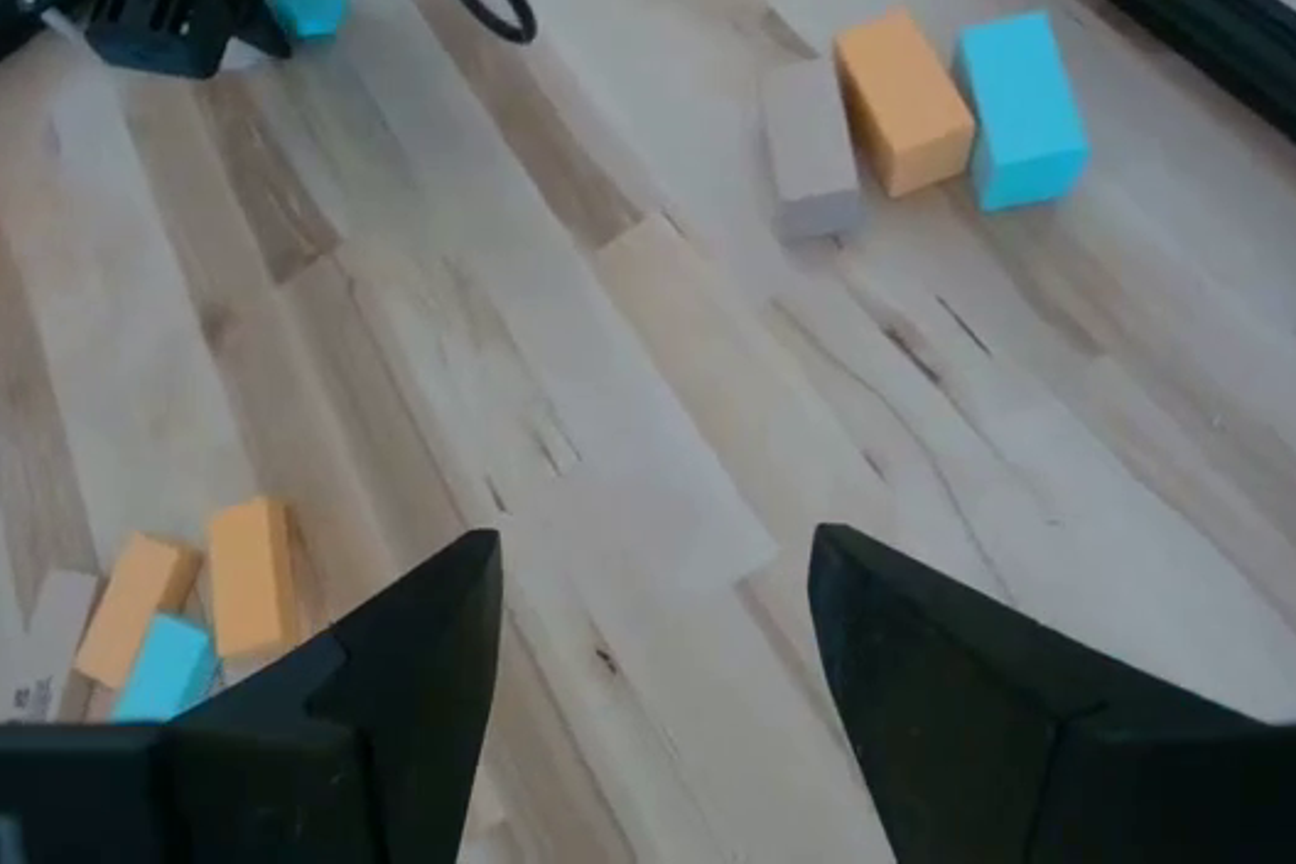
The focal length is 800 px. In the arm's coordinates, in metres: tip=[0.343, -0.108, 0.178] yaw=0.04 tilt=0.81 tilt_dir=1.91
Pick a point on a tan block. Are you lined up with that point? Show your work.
Tan block: at (254, 605)
Spot straight below the gripper: (770, 682)
Error right in the picture ≈ -0.199 m
Error up in the picture ≈ 0.033 m
Picture right, in the arm's axes = (cos(yaw), sin(yaw)) = (cos(0.04), sin(0.04)) = (0.999, 0.040)
Picture up, in the arm's axes = (-sin(yaw), cos(yaw)) = (-0.040, 0.999)
Move = error right × picture right + error up × picture up = -0.199 × (0.999, 0.040) + 0.033 × (-0.040, 0.999) = (-0.200, 0.025) m
Target = tip + move = (0.343, -0.108) + (-0.200, 0.025) = (0.143, -0.083) m
Length of the move = √((-0.200)² + 0.025²) = 0.202 m
Lined up (within 0.02 m)? 0.202 ≥ 0.02, so no
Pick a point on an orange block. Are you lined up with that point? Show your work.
Orange block: at (911, 116)
Spot straight below the gripper: (770, 682)
Error right in the picture ≈ 0.072 m
Error up in the picture ≈ 0.190 m
Picture right, in the arm's axes = (cos(yaw), sin(yaw)) = (cos(0.04), sin(0.04)) = (0.999, 0.040)
Picture up, in the arm's axes = (-sin(yaw), cos(yaw)) = (-0.040, 0.999)
Move = error right × picture right + error up × picture up = 0.072 × (0.999, 0.040) + 0.190 × (-0.040, 0.999) = (0.064, 0.193) m
Target = tip + move = (0.343, -0.108) + (0.064, 0.193) = (0.407, 0.085) m
Length of the move = √(0.064² + 0.193²) = 0.203 m
Lined up (within 0.02 m)? 0.203 ≥ 0.02, so no
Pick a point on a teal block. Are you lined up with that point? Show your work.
Teal block: at (1032, 148)
Spot straight below the gripper: (770, 682)
Error right in the picture ≈ 0.108 m
Error up in the picture ≈ 0.169 m
Picture right, in the arm's axes = (cos(yaw), sin(yaw)) = (cos(0.04), sin(0.04)) = (0.999, 0.040)
Picture up, in the arm's axes = (-sin(yaw), cos(yaw)) = (-0.040, 0.999)
Move = error right × picture right + error up × picture up = 0.108 × (0.999, 0.040) + 0.169 × (-0.040, 0.999) = (0.101, 0.173) m
Target = tip + move = (0.343, -0.108) + (0.101, 0.173) = (0.444, 0.065) m
Length of the move = √(0.101² + 0.173²) = 0.200 m
Lined up (within 0.02 m)? 0.200 ≥ 0.02, so no
